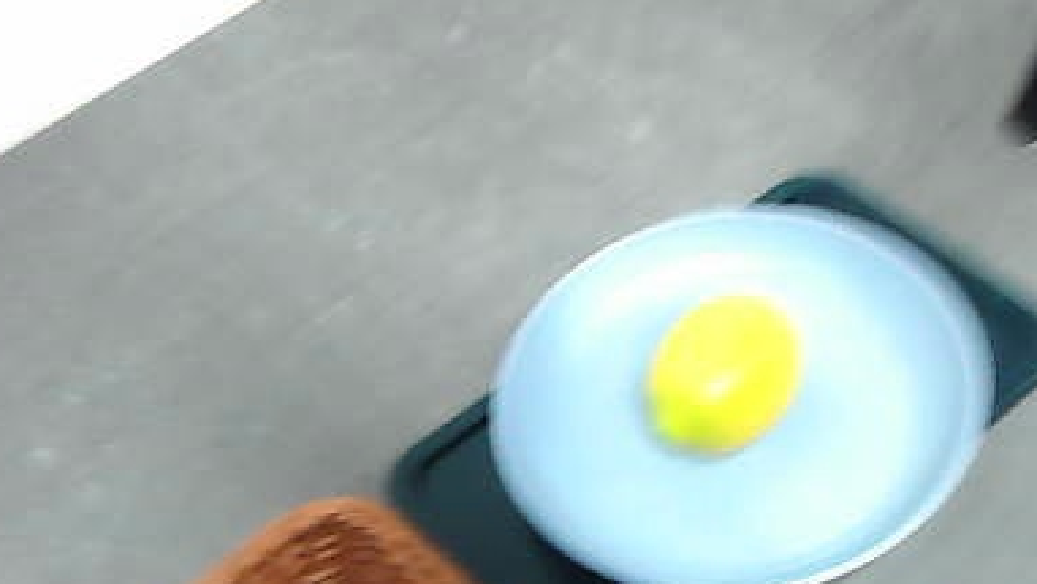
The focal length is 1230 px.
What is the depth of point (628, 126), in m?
0.661
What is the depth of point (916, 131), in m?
0.627
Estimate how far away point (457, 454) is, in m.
0.543
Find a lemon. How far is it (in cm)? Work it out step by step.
Pixel: (726, 370)
Edges: (723, 297), (723, 452)
Size in pixels = 452 - 297 = 155 px
Actual size ≈ 6.5 cm
Distance from the camera = focal length × actual size / size in pixels = 1230 × 6.5 / 155 = 51.6 cm
